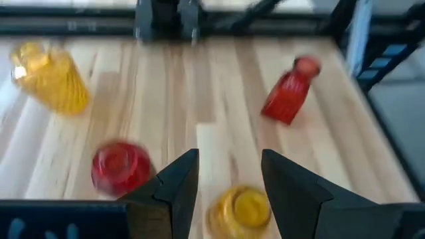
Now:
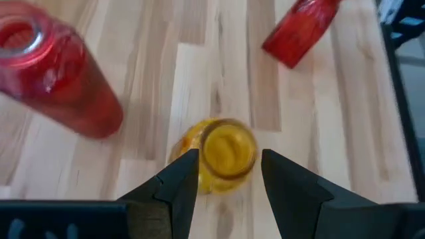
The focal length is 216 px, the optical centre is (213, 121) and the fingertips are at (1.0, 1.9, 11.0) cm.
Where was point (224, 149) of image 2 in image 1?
[248, 208]
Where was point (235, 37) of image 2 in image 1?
[238, 111]
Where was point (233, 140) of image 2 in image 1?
[255, 201]
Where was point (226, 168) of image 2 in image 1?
[252, 221]
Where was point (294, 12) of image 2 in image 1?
[279, 88]
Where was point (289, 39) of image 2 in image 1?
[280, 105]
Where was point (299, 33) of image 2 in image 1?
[286, 101]
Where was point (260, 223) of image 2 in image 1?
out of view
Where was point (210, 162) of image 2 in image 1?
[240, 218]
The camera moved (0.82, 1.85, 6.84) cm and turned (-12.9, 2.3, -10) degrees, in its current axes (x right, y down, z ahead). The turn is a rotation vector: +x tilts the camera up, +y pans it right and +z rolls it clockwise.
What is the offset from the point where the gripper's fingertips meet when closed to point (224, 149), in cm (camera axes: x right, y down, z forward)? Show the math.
In image 1: (248, 208)
Lens distortion: small, but the point shifts too little to triangulate reliably
Depth ≈ 12.8 cm
Right of the camera = (x − centre x) × depth / focal length = (224 − 213) × 12.8 / 216 = 0.7 cm
Down from the camera = (y − centre y) × depth / focal length = (149 − 121) × 12.8 / 216 = 1.7 cm
Offset = (right, down, depth) − fingertips = (0.7, 1.7, 12.8) − (1.0, 1.9, 11.0) = (-0.3, -0.2, 1.8) cm
Between the fingers? no
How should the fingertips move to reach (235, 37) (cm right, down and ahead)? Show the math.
In image 1: (238, 111)
Lens distortion: small
With the camera's turn undone = (238, 111) rotated by (12.9, -2.3, 10) degrees = (236, 65)
Shift in y = 65 − 37 = 28 px
Pixels from centre = 65 − 121 = -56 px
Depth = (focal length × move down − pixels from centre × move ahead) / shift = (216 × 1.85 − (-56) × 6.84) / 28 = (399.6 − (-383.04)) / 28 = 782.64 / 28 = 28.0 cm
Right of the camera = (x − centre x) × depth / focal length = (235 − 213) × 28.0 / 216 = 2.9 cm
Down from the camera = (y − centre y) × depth / focal length = (37 − 121) × 28.0 / 216 = -10.9 cm
Offset = (right, down, depth) − fingertips = (2.9, -10.9, 28.0) − (1.0, 1.9, 11.0) = (1.9, -12.8, 17.0) cm
Between the fingers? no
